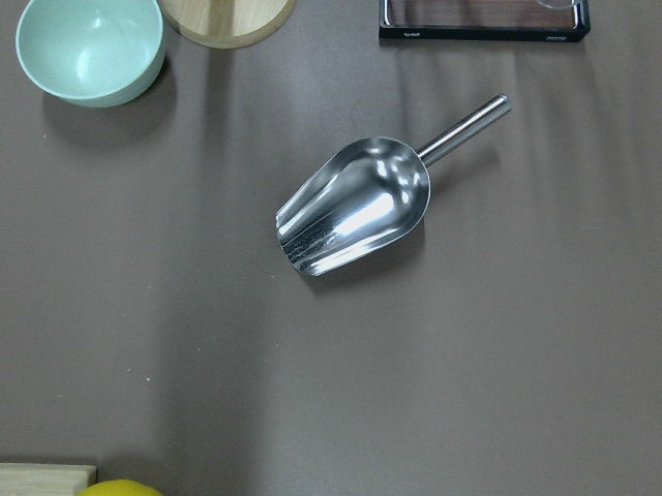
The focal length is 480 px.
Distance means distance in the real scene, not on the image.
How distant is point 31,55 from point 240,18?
19.9cm

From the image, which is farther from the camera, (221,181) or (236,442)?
(221,181)

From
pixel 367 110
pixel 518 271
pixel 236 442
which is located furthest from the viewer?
pixel 367 110

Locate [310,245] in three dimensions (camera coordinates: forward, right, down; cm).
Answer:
(43.1, -1.9, -0.1)

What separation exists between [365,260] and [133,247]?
0.718 feet

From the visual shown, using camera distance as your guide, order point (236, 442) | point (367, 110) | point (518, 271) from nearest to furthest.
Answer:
point (236, 442)
point (518, 271)
point (367, 110)

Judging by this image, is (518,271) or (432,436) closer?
(432,436)

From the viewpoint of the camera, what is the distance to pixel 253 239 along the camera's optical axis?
1.484ft

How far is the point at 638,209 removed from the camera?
0.457 metres

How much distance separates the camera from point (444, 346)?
432 millimetres

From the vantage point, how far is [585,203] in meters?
0.458

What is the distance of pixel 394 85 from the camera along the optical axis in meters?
0.484

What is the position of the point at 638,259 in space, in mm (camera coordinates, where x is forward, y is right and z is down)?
(447, 287, 13)

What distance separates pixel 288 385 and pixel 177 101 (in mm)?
299

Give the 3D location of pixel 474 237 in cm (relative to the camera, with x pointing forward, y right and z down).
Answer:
(45.2, 13.4, -0.9)

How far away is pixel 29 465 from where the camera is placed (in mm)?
403

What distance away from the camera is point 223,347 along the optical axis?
432 millimetres

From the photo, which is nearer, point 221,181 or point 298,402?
point 298,402

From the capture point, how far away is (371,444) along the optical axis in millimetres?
415

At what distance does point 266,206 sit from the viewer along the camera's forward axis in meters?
0.459

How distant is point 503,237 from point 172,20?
1.307 ft

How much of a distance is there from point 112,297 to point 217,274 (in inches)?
3.89

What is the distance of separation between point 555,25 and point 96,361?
54.9 centimetres
